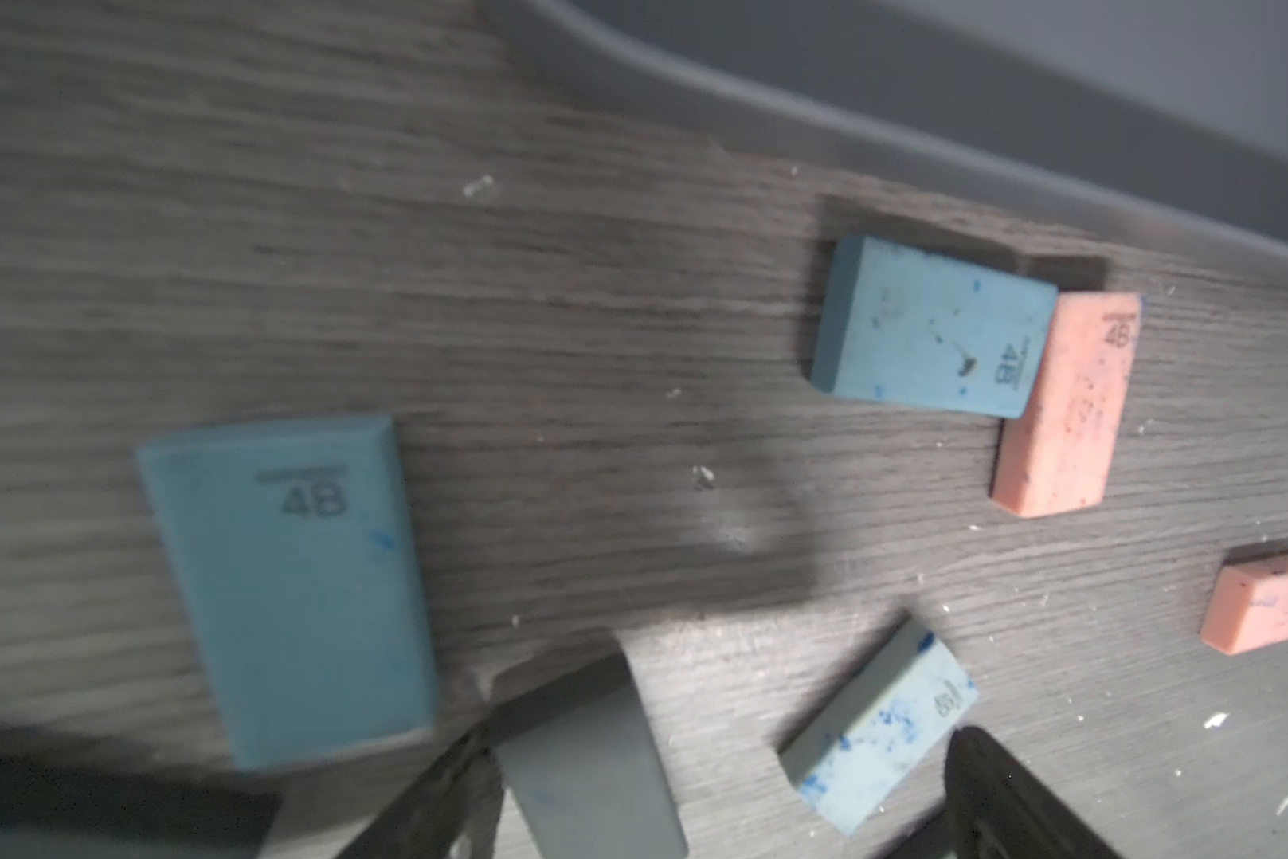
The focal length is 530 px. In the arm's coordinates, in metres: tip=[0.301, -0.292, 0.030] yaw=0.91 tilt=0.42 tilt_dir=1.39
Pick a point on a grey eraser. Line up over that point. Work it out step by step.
Grey eraser: at (590, 794)
Going straight down, the gripper lands at: (688, 707)
Gap right in the picture ≈ -0.021 m
Gap up in the picture ≈ -0.005 m
Picture right, in the arm's axes = (cos(yaw), sin(yaw)) = (cos(0.91), sin(0.91)) = (0.614, 0.790)
Picture up, in the arm's axes = (-sin(yaw), cos(yaw)) = (-0.790, 0.614)
Move = gap right × picture right + gap up × picture up = -0.021 × (0.614, 0.790) + (-0.005) × (-0.790, 0.614) = (-0.009, -0.020) m
Target = tip + move = (0.301, -0.292) + (-0.009, -0.020) = (0.292, -0.312) m
Distance to move = √((-0.009)² + (-0.020)²) = 0.022 m
Lined up before moving (within 0.02 m)? 0.022 ≥ 0.02, so no
